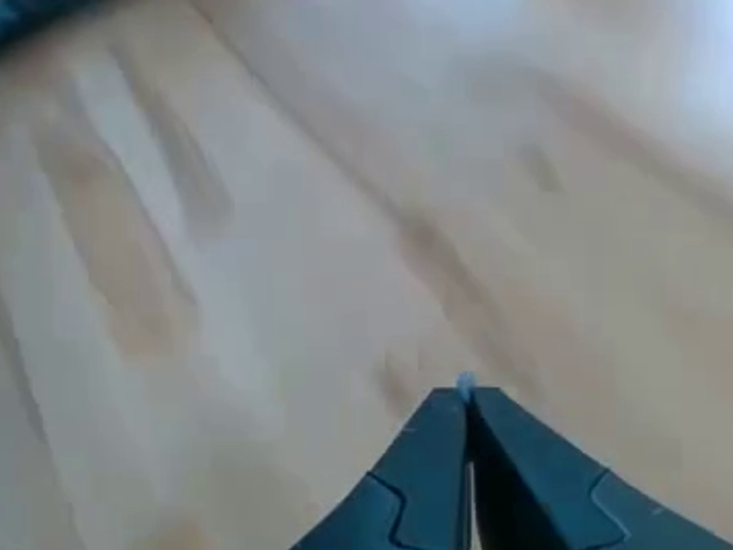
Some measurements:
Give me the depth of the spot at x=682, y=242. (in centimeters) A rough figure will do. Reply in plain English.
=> 28 cm from the camera.
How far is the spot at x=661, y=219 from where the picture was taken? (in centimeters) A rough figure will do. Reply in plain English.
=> It's 29 cm away.
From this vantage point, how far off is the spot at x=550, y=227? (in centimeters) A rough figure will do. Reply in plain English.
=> Estimated at 30 cm.
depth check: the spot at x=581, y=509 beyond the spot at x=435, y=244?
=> Nope
